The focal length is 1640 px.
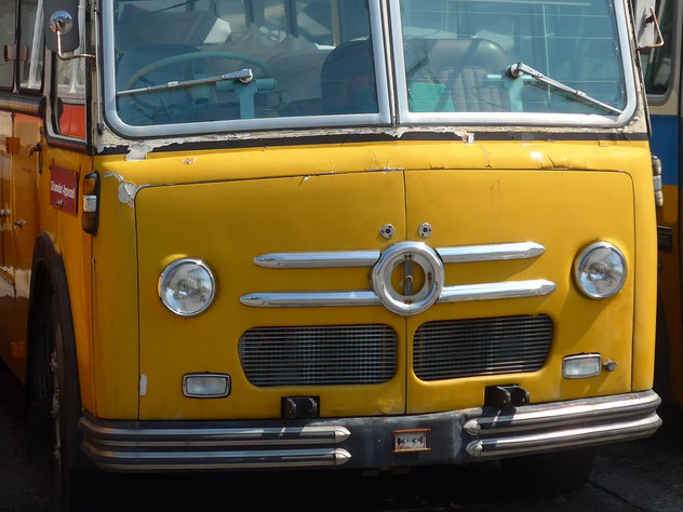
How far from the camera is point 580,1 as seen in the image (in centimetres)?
623

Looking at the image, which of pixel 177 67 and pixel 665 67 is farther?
pixel 665 67

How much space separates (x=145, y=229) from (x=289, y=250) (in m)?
0.50

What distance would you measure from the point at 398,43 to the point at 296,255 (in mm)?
892

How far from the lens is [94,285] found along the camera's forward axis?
5.72 metres

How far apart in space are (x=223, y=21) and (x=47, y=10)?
2.24 feet

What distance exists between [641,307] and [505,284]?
0.62m

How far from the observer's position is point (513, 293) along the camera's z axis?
5827 mm

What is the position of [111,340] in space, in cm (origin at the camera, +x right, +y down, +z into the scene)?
(-80, 29, 567)

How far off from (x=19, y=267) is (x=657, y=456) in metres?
3.10

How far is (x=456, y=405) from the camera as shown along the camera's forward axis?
5860 mm

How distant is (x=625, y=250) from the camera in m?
6.05

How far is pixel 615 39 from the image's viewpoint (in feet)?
20.5

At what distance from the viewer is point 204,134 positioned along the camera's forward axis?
5760mm

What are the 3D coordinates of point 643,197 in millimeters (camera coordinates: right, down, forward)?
(1121, -219, 6080)

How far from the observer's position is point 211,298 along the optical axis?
5.66m

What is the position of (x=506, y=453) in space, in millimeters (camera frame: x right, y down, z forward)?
(585, 700, 5835)

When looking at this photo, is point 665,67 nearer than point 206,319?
No

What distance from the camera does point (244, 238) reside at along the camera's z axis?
564 centimetres

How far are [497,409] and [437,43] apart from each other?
135cm
